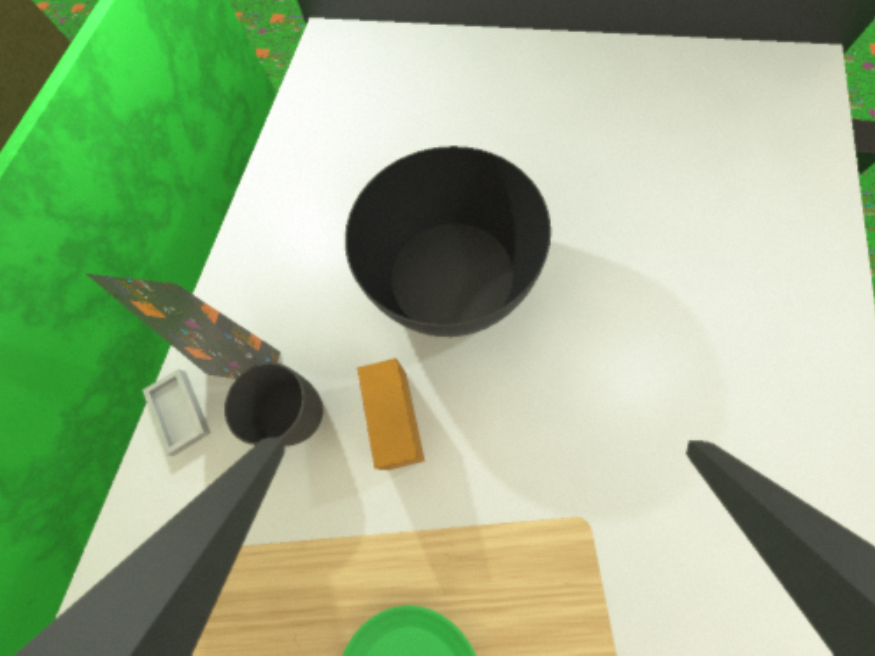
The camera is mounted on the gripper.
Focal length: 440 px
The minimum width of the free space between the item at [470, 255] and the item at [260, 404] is 10.1 cm.
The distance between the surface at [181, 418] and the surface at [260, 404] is 9.5 cm.
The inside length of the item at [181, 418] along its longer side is 7.2 cm.
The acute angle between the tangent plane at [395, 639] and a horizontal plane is 2 deg.
